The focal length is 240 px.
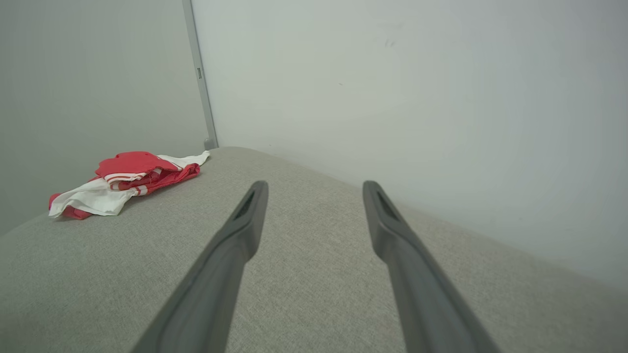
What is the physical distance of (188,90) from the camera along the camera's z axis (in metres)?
0.884

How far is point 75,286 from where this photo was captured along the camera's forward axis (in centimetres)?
26.5

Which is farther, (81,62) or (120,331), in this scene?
(81,62)

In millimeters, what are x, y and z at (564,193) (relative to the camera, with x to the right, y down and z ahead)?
(427, 34, 387)

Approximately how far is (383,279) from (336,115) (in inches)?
17.10

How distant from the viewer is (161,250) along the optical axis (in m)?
0.305

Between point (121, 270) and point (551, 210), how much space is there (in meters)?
0.668

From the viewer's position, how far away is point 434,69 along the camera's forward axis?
44.7cm

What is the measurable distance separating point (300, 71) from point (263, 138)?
27.8 centimetres

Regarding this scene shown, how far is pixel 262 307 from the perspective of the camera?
0.241m

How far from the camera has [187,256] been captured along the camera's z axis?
29.7cm

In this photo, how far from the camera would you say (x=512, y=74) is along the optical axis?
14.96 inches

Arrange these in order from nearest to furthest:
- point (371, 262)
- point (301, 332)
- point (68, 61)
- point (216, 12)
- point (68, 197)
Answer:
point (301, 332), point (371, 262), point (68, 197), point (68, 61), point (216, 12)

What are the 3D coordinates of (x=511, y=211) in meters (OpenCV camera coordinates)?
(0.380, 0.072, 0.446)

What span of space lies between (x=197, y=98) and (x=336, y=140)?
616mm

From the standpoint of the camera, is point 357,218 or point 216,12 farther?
point 216,12

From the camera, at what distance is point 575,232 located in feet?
1.292

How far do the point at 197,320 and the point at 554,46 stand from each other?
0.531 m

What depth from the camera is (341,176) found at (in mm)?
667

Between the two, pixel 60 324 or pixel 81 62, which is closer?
pixel 60 324

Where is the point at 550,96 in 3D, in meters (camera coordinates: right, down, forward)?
(0.374, -0.121, 0.360)

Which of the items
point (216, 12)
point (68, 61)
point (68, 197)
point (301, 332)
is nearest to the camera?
point (301, 332)

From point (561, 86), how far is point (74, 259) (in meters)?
0.737
